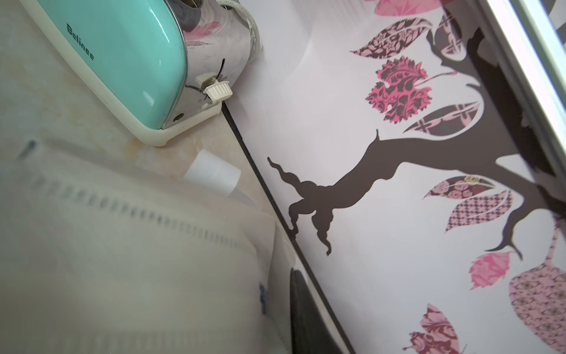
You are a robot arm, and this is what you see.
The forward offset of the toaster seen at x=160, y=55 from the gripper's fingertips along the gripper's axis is 183 mm.
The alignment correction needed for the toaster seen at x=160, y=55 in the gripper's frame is 129 mm left and 95 mm up.
